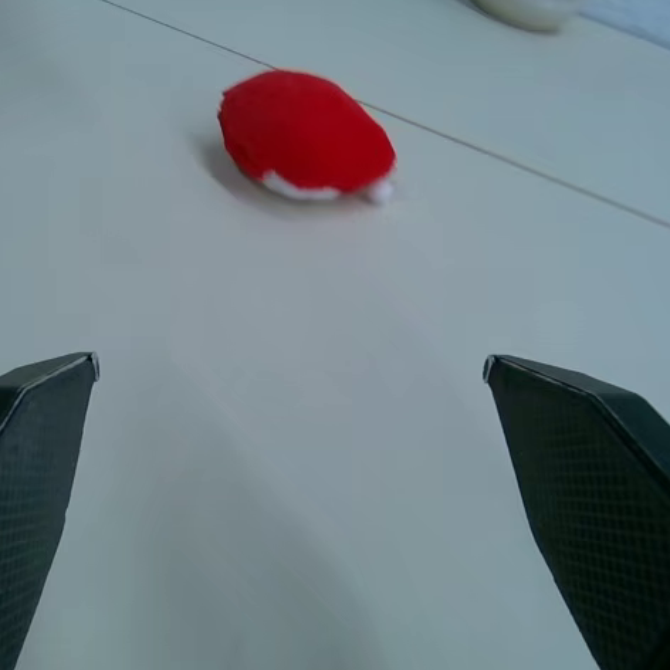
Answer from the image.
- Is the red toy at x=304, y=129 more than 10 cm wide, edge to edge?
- no
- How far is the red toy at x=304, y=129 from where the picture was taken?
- Looks like 8.5 in.
